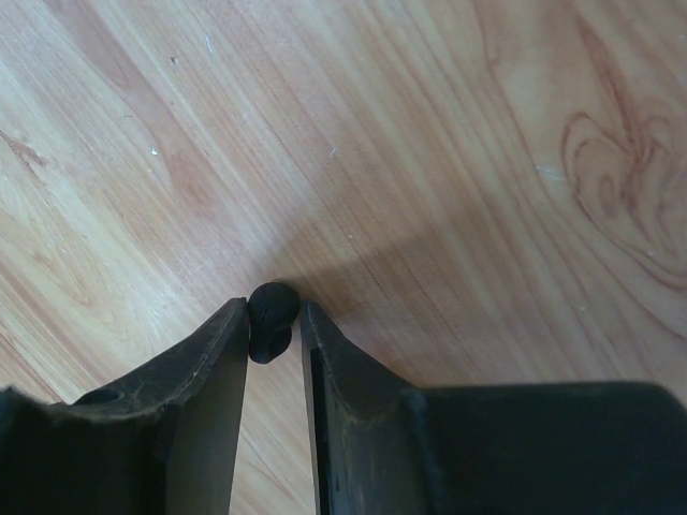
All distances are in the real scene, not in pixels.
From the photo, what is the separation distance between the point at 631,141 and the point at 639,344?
0.051 metres

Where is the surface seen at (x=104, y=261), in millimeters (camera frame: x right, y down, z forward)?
(-95, 2, 175)

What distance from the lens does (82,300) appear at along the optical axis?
19.5 centimetres

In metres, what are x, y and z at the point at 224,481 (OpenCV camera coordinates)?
(-0.027, 0.051, 0.103)

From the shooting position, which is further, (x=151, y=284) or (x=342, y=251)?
(x=151, y=284)

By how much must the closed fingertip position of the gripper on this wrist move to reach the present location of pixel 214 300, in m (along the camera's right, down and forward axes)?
(-0.026, -0.001, 0.017)

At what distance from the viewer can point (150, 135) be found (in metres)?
0.135

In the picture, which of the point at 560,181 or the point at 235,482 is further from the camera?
the point at 235,482

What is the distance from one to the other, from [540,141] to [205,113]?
0.085 metres

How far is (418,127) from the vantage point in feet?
0.355

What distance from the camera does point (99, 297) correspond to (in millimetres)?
190

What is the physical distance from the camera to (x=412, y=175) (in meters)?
0.115

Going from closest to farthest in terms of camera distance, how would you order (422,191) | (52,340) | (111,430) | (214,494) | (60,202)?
(111,430) → (214,494) → (422,191) → (60,202) → (52,340)

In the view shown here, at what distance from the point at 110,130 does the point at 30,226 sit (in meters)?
0.076

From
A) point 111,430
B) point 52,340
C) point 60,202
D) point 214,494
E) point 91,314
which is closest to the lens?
point 111,430

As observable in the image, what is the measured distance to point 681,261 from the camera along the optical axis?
10.5 cm

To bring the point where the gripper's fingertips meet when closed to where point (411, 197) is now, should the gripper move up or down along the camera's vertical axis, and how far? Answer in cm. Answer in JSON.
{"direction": "up", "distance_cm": 3.2}

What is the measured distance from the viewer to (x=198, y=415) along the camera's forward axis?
0.077m

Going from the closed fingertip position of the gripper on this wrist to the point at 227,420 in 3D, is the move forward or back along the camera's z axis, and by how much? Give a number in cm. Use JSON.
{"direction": "back", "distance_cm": 4.2}

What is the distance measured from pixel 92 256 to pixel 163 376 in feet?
0.390

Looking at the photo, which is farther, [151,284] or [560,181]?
[151,284]

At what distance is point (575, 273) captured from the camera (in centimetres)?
11.4

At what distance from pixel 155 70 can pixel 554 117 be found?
0.331ft

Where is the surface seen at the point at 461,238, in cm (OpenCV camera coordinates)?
(2.9, -0.5, 11.9)

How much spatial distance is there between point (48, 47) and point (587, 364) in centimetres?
17.8

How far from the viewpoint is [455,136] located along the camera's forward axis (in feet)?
0.350

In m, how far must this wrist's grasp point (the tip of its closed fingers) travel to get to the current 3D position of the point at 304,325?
0.016
